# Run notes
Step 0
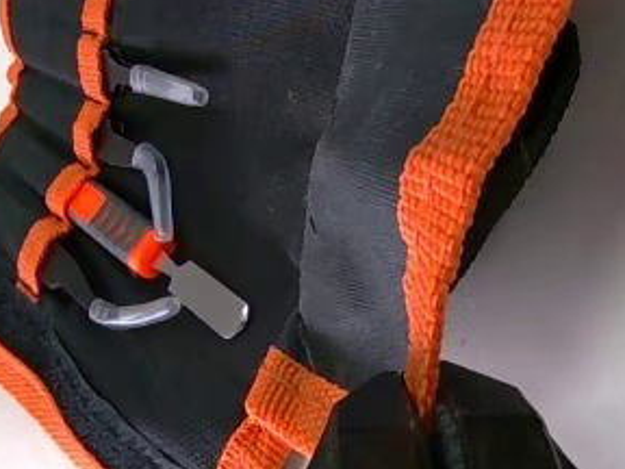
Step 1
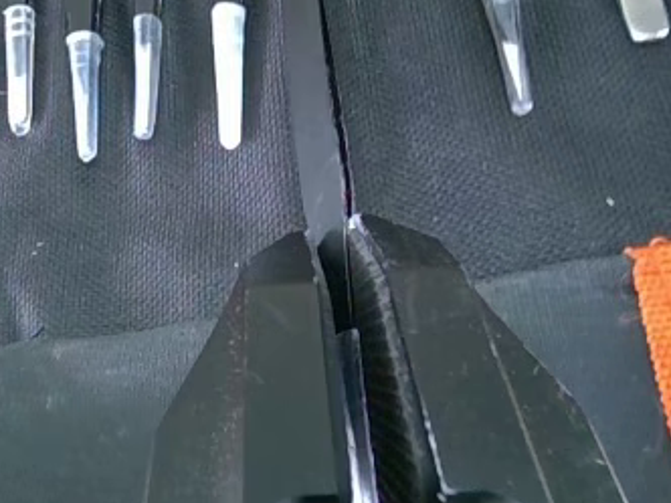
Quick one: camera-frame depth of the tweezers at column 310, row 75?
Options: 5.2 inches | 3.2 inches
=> 5.2 inches
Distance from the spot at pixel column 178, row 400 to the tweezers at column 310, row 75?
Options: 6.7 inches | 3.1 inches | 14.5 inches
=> 3.1 inches
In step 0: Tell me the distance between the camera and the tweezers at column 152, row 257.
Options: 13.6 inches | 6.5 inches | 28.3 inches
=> 6.5 inches
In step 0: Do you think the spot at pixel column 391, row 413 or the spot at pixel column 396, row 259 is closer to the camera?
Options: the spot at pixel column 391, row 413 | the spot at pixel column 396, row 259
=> the spot at pixel column 391, row 413
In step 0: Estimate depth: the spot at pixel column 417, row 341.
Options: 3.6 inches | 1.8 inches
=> 3.6 inches
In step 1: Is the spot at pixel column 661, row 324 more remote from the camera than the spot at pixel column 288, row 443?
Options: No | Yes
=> Yes
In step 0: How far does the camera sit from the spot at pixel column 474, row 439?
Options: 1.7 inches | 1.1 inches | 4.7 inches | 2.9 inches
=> 2.9 inches
